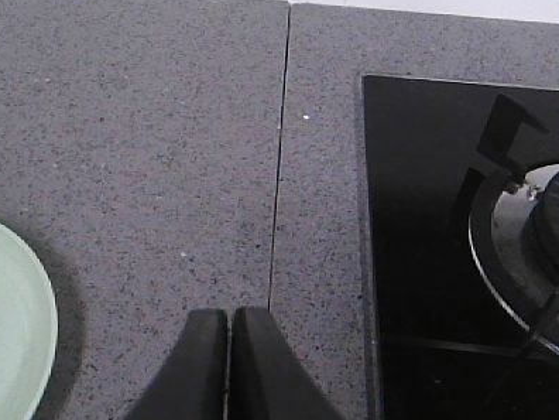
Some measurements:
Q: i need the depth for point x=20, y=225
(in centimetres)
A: ~42.5 cm.
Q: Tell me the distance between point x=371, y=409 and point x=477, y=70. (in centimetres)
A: ~32.8 cm.
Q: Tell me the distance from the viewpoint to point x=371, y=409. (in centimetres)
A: ~35.5 cm.
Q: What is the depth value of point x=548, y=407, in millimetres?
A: ~369 mm.
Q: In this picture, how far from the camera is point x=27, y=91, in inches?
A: ~20.3 in.
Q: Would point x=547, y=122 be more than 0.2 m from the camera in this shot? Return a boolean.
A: True
